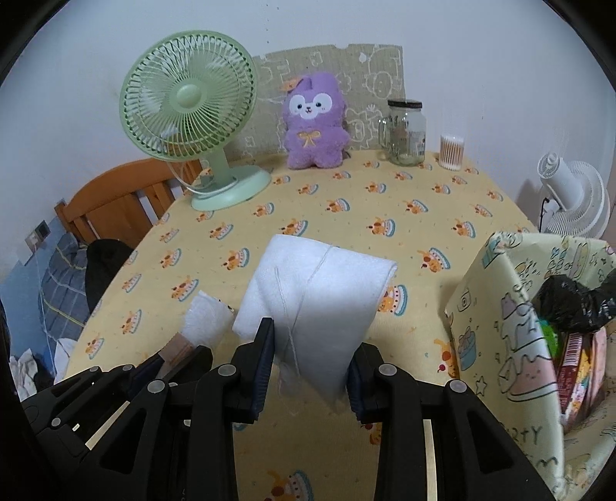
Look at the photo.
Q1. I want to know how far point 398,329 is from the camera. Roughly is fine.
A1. about 19 centimetres

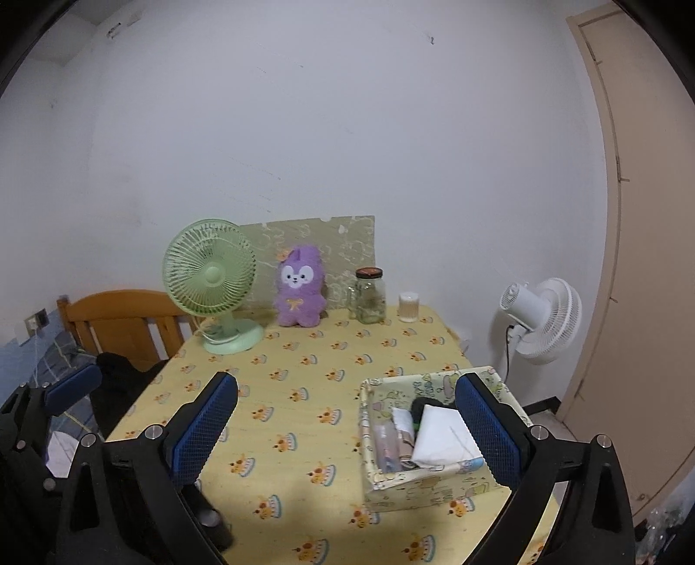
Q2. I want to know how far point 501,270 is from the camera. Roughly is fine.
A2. about 80 centimetres

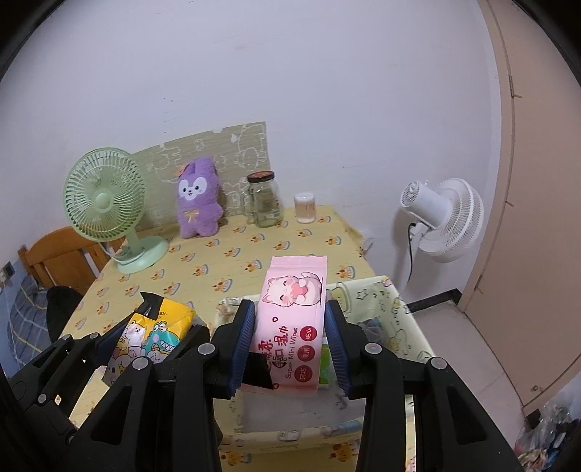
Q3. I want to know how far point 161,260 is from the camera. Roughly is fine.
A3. about 51 centimetres

